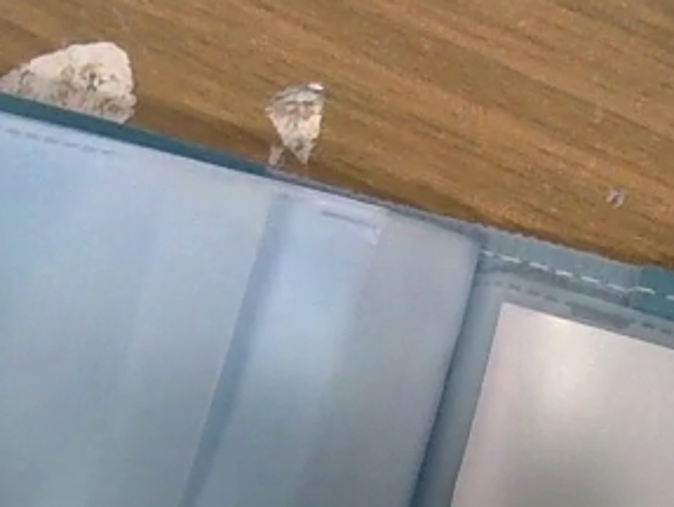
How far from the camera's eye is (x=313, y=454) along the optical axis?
3.81 inches

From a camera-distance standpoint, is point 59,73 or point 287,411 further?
point 59,73

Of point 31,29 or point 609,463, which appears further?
point 31,29

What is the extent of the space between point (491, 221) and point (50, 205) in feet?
0.162

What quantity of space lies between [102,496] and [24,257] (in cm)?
2.7

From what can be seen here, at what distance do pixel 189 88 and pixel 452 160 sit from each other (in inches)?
1.31

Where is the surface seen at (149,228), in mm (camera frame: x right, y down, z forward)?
(-20, -2, 101)

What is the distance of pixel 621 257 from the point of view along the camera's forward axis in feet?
0.343

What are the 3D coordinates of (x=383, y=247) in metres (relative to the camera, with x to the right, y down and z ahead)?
(0.005, 0.000, 0.099)

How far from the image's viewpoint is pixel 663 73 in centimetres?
10.9

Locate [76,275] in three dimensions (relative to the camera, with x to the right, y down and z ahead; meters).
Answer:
(-0.028, 0.003, 0.101)

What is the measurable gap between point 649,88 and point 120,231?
6.3 centimetres

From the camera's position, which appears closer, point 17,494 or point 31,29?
point 17,494

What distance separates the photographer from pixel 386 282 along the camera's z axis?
99mm

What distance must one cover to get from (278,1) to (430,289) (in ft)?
0.139

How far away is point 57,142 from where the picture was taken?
105mm

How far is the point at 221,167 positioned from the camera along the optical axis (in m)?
0.102

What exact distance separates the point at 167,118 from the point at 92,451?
4.2cm

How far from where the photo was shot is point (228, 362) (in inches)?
3.87

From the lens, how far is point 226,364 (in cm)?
9.8

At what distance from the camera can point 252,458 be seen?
0.318 ft
